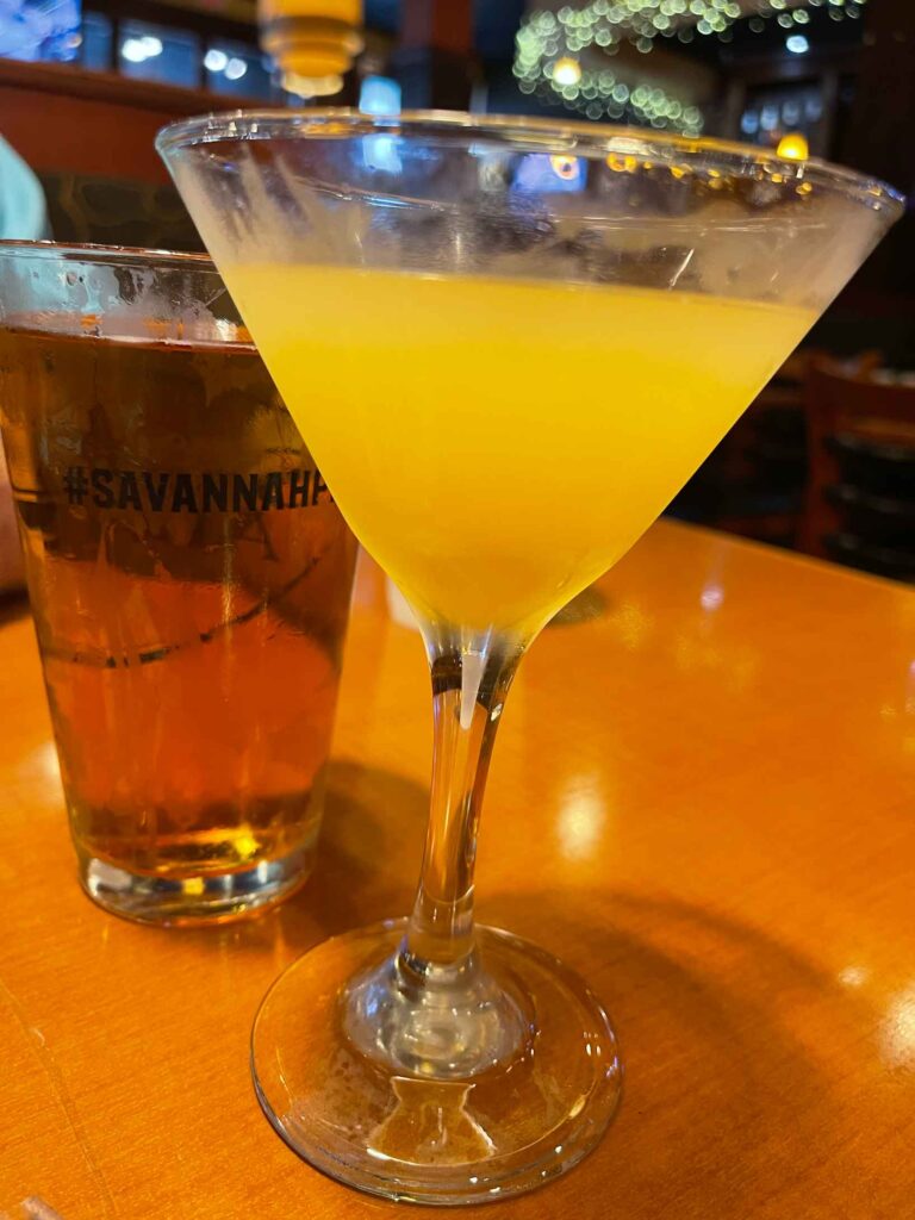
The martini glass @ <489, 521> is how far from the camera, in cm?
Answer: 26.9 centimetres.
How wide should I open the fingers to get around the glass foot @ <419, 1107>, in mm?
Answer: 69 millimetres.
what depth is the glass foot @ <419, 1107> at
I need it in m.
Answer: 0.295 metres.
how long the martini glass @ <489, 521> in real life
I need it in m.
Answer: 0.180 metres.
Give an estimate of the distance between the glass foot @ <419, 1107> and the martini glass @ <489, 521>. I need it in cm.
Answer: 11.1 centimetres.
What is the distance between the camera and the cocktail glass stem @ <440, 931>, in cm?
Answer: 31.9 centimetres.
